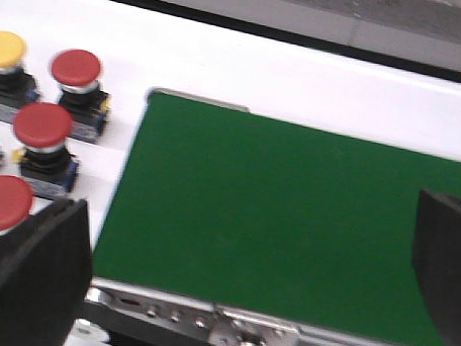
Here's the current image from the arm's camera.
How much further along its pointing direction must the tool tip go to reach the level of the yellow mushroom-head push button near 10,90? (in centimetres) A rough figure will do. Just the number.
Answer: 29
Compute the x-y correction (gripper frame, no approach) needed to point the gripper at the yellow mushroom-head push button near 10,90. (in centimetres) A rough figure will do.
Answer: left 19, then down 5
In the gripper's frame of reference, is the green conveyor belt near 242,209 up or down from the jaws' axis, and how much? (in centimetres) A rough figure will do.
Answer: down 10
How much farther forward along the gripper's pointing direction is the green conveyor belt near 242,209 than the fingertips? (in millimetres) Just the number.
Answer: 192
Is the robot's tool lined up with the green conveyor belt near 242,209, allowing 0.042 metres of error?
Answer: no
